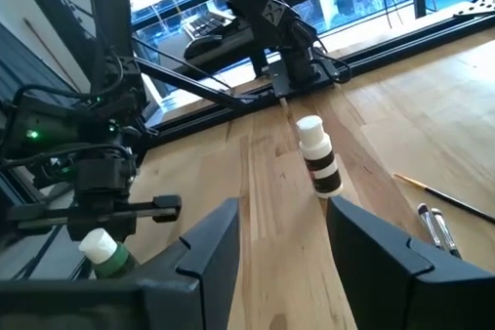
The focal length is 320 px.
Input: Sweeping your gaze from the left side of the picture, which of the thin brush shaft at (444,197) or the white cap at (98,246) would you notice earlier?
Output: the white cap
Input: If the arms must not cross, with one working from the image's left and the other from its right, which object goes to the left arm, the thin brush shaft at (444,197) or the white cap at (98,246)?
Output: the white cap
